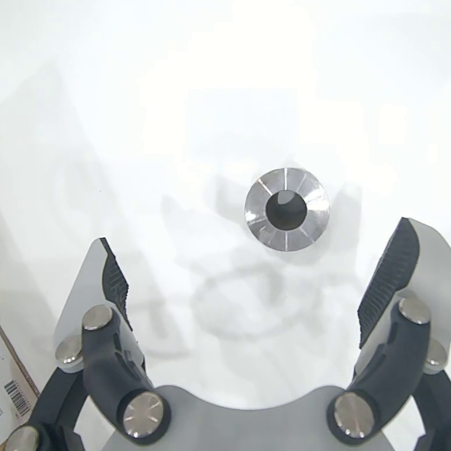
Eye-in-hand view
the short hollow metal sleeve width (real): 3.8 cm
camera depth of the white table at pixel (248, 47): 16.0 cm
